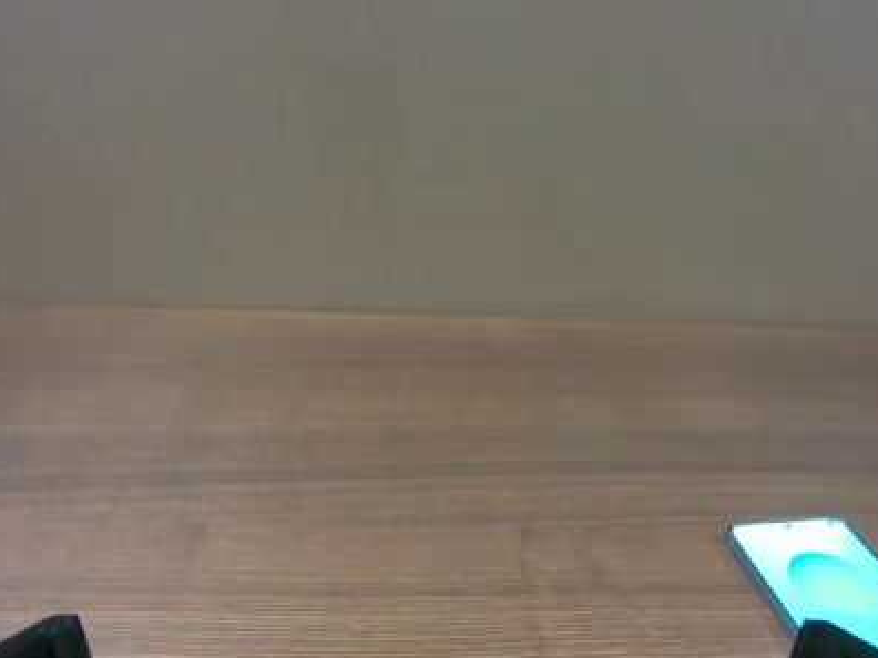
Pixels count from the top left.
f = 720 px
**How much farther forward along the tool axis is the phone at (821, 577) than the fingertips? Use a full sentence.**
The forward distance from the fingertips along the gripper's pointing direction to the phone at (821, 577) is 20.9 centimeters.

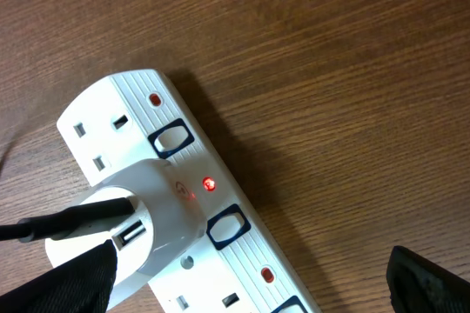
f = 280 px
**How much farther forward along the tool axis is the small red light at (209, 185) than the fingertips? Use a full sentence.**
The forward distance from the fingertips along the gripper's pointing direction to the small red light at (209, 185) is 5.6 centimeters.

